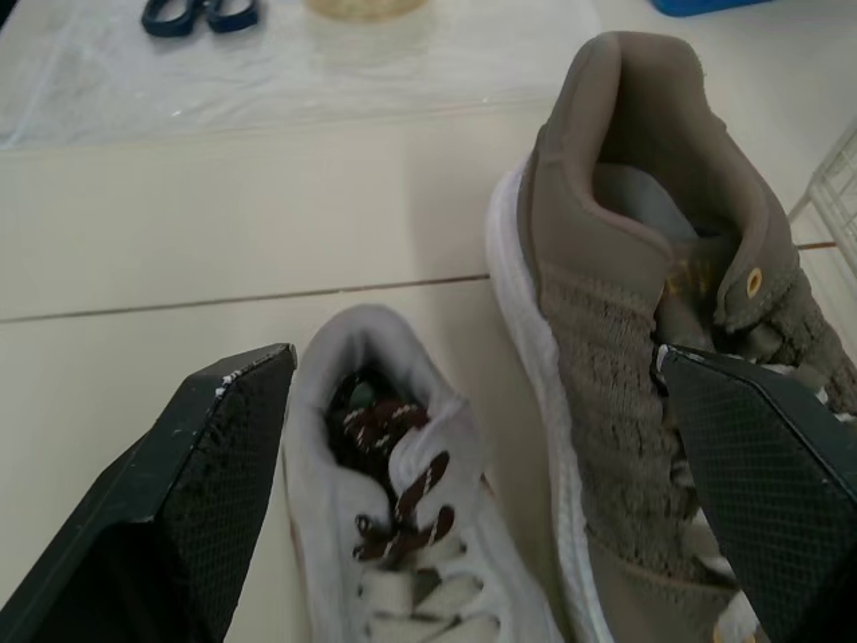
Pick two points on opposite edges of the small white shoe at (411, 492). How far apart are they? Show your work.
True size ≈ 6.2 cm
Edges: (295, 539), (484, 464)
Size in pixels = √((484 - 295)² + (539 - 464)²) = 203 px
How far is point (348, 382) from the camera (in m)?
0.184
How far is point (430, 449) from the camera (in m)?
0.146
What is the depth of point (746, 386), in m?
0.075
